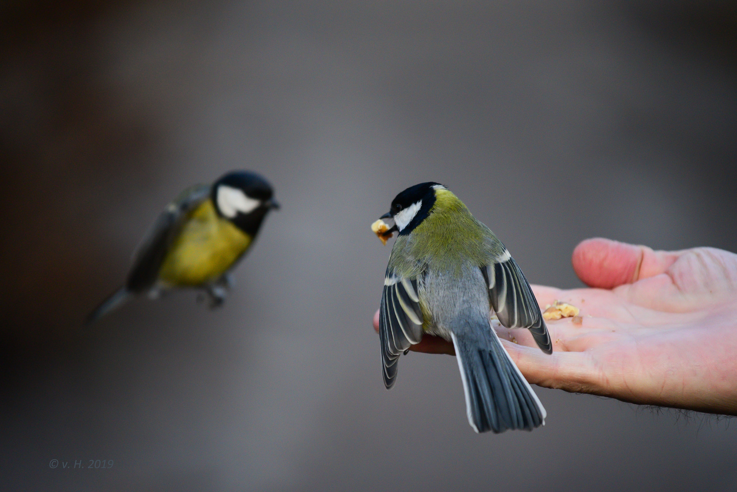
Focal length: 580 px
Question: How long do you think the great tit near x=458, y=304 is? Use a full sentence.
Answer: The physical length of the great tit near x=458, y=304 comes to roughly 12.8 cm.

